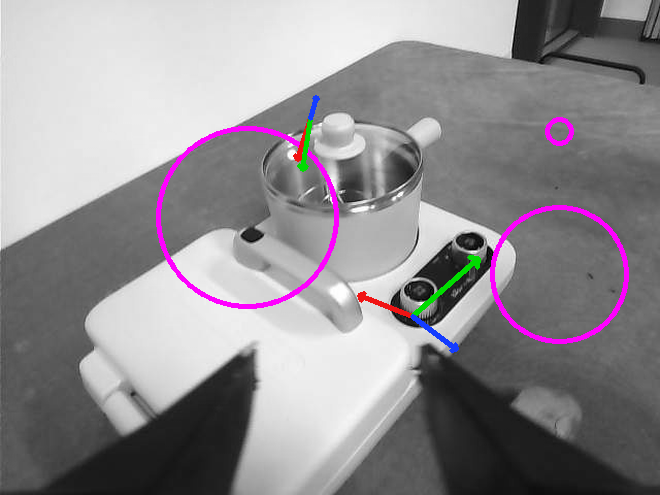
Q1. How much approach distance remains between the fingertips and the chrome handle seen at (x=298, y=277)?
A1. Around 9.4 inches

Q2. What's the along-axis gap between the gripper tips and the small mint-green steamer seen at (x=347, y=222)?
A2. Around 11.2 inches

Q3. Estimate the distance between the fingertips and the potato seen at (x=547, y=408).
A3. Around 12.5 inches

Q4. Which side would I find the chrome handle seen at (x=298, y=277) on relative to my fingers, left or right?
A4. Left

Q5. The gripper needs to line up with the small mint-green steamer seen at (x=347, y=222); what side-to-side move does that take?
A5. 0.3 inches right

